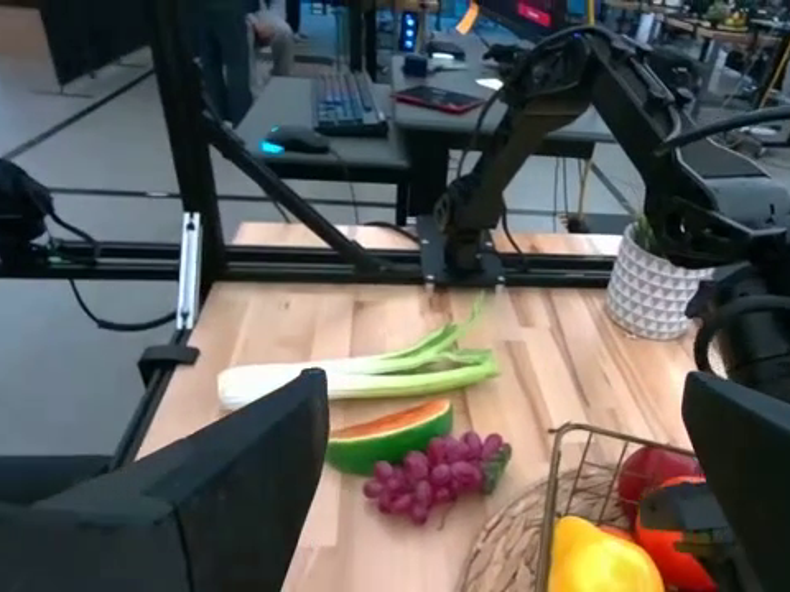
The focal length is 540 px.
Q: Say whether the arm needs to shift left or right to align with the slice.
A: left
Q: which direction should the robot hand go, and how much, to face the red apple at (654, 466) straight on
Use cm.
A: right: 15.4 / down: 24.4
Q: Point the gripper at the basket at (507, 561): going by the camera picture, up or down?
A: down
